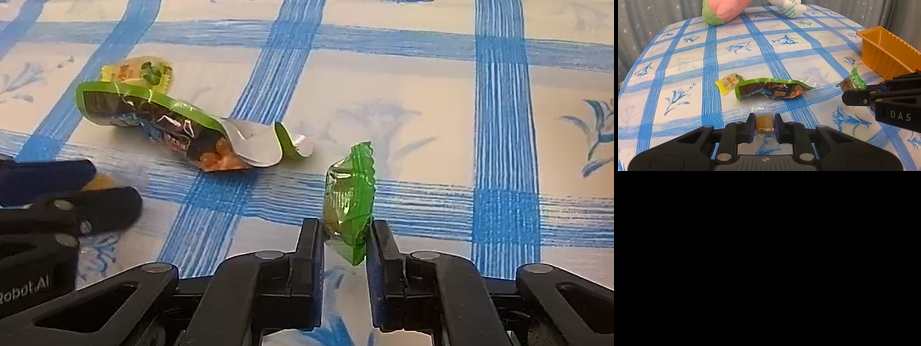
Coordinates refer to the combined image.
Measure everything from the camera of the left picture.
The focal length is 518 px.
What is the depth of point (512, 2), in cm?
30.5
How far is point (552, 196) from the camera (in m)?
0.202
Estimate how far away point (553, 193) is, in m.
0.204
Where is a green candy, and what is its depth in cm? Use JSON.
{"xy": [349, 203], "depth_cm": 13.3}
